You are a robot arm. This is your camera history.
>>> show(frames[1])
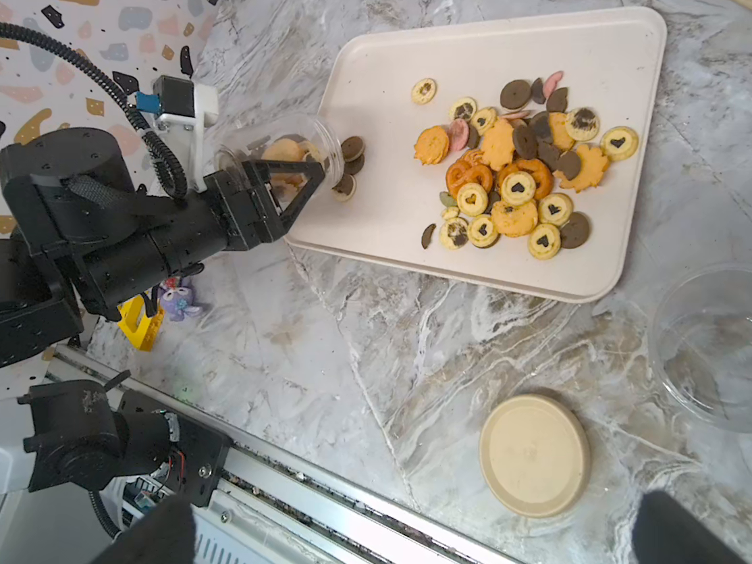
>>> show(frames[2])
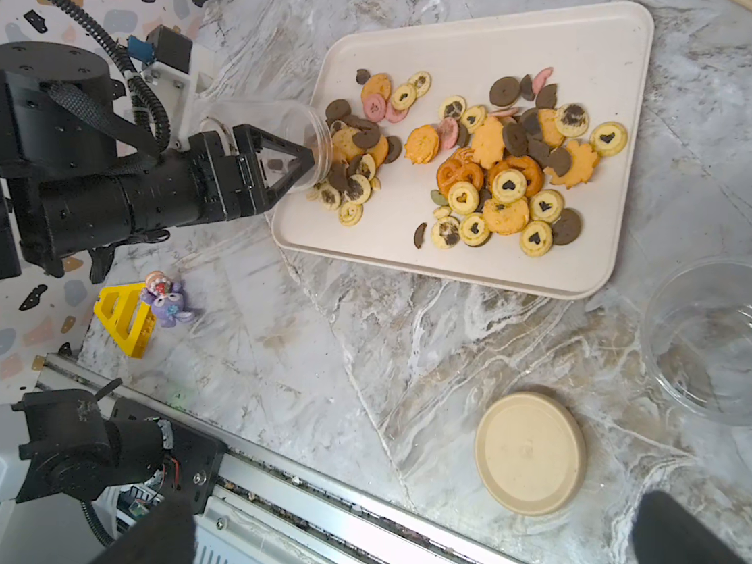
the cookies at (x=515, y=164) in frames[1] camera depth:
42.0 cm
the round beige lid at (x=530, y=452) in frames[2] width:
8.4 cm
